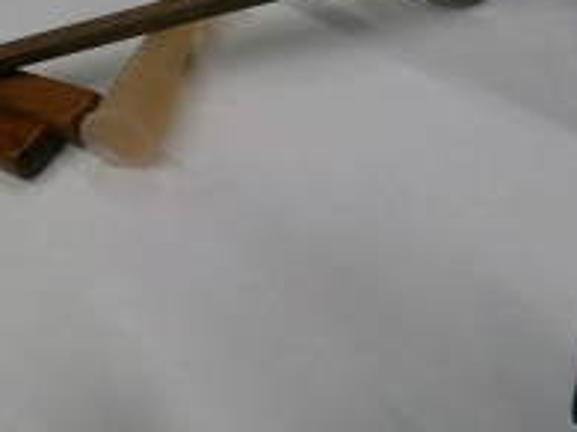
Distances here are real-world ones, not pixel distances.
### Calculate the distance from the point at column 122, row 155 to the point at column 365, row 75.
Approximately 7.5 cm

### Checking: how far is the point at column 214, row 300 from my camera right now?
Approximately 14.7 cm

### Depth estimate for the point at column 483, row 167, please.
Approximately 16.9 cm

### How far does the point at column 214, row 300 sit from the point at column 208, row 244?
Approximately 1.7 cm

### At what distance from the camera does the point at column 122, row 155 appear?
Approximately 17.4 cm

### Determine whether the point at column 377, row 7 is located at a distance greater than 12 cm from the camera.
Yep

